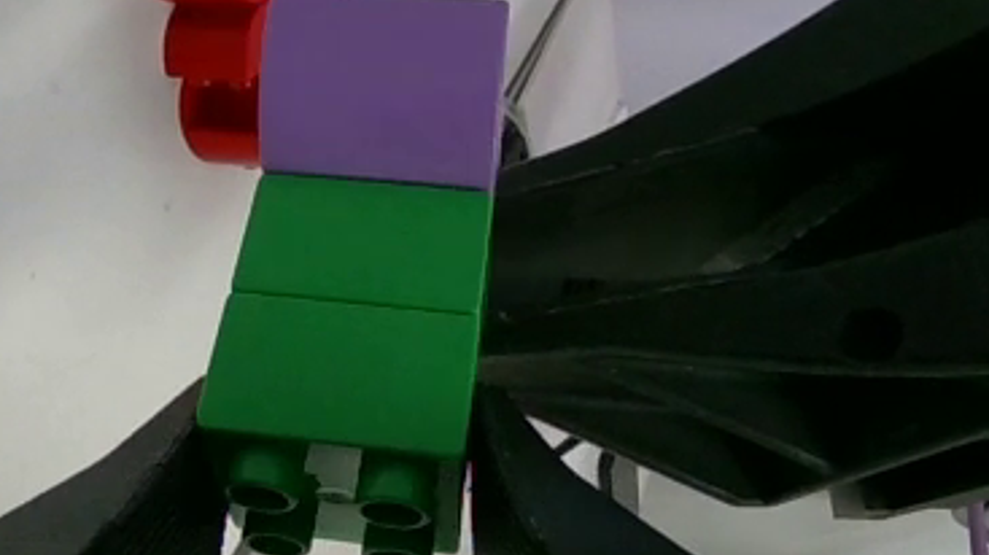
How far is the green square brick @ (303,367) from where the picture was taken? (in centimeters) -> 12.6 centimeters or so.
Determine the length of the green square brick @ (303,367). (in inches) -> I'd say 1.2 inches.
